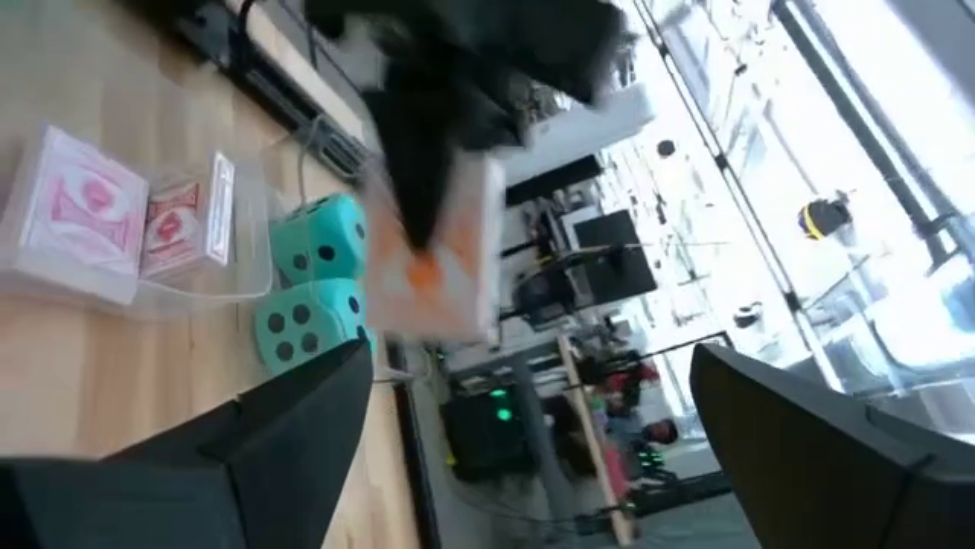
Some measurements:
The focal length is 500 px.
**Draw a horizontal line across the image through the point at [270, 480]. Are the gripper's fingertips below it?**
No.

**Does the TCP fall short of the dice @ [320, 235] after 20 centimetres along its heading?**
yes

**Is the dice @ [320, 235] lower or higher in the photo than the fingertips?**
In the photo, the dice @ [320, 235] appears higher than the fingertips.

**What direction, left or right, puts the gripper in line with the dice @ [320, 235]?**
For the dice @ [320, 235], it's left.

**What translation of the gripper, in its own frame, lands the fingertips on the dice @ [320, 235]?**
Go 17.7 centimetres left, 7.8 centimetres down and 38.2 centimetres forward.

